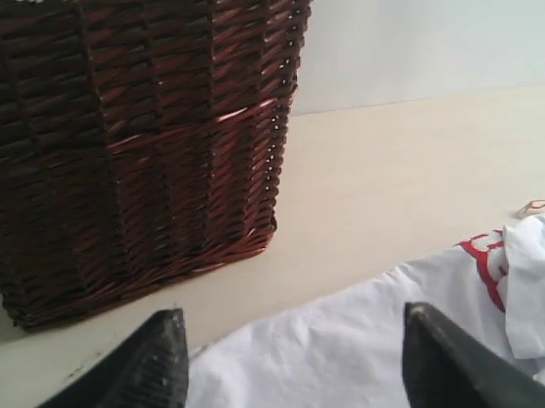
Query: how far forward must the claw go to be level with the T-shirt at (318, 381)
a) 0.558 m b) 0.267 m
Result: b
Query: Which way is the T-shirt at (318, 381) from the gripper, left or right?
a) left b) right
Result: b
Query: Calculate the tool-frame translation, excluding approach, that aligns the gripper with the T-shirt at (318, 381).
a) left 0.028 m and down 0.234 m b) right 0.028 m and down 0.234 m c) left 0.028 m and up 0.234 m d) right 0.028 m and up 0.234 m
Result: b
